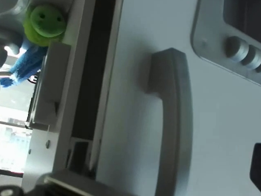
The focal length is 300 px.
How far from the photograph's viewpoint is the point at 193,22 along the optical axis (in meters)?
0.19

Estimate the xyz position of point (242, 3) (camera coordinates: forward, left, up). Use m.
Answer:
(0.294, -0.106, 0.089)

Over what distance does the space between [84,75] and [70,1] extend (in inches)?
5.29

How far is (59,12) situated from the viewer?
1.040 ft

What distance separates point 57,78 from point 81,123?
5.6 centimetres

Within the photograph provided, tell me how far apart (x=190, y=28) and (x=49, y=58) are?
0.11 m

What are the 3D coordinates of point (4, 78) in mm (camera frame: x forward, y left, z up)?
(420, 178, 28)

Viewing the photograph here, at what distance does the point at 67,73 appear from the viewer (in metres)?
0.23

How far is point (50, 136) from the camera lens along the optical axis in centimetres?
22.5

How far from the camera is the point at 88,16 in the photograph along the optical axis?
0.708 ft

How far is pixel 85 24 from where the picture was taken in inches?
8.46

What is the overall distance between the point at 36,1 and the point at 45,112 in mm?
147

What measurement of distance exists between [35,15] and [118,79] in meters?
0.20

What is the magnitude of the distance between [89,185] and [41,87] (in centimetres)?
14.6

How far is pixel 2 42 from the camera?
1.298 ft

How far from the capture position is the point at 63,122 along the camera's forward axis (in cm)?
19.9

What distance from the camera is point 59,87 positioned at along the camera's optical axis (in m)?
0.23

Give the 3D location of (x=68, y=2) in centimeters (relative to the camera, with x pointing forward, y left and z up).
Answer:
(30.7, 6.4, 9.7)
